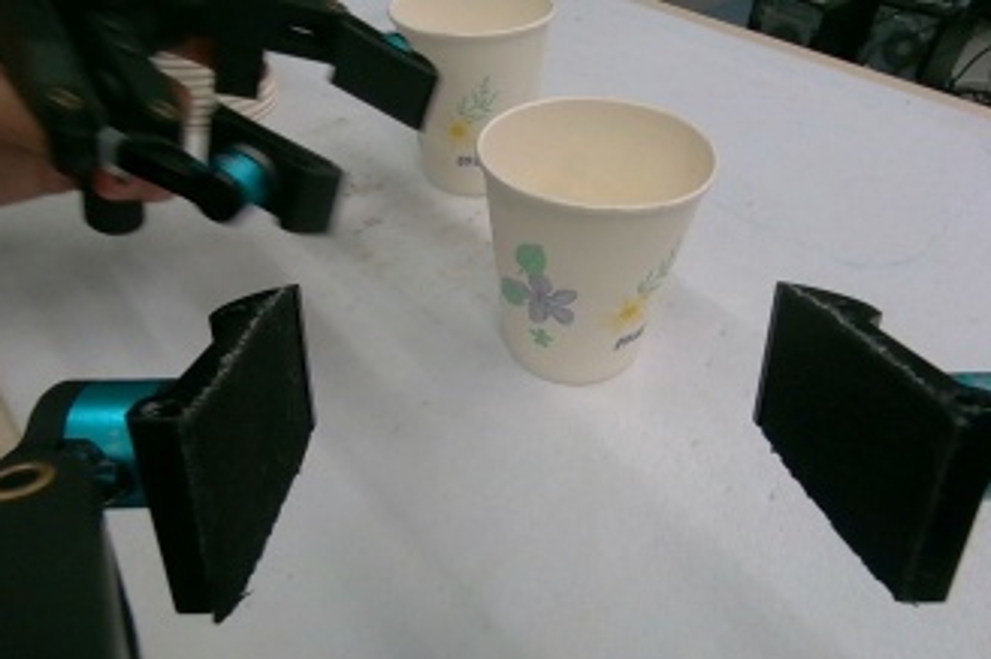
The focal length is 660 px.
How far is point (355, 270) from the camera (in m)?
0.28
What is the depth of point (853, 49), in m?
1.61
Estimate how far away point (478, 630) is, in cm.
17.9
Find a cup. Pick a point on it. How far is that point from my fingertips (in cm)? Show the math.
Where the fingertips would meet: pixel (534, 400), depth: about 11.2 cm
Cup: pixel (596, 161), depth: about 23.3 cm
Ahead = object depth - fingertip depth = 23.3 - 11.2 = 12.1 cm
Right of the fingertips: about 3.2 cm
Down from the fingertips: about -7.7 cm
Total distance = sqrt(ahead^2 + right^2 + down^2) = sqrt(12.1^2 + 3.2^2 + (-7.7)^2) = 14.7 cm
